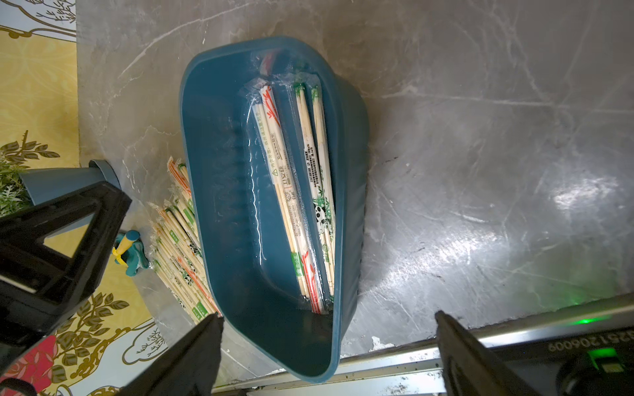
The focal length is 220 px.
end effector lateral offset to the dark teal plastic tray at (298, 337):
0.024 meters left
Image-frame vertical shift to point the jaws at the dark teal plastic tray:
Down
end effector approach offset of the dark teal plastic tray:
0.081 meters
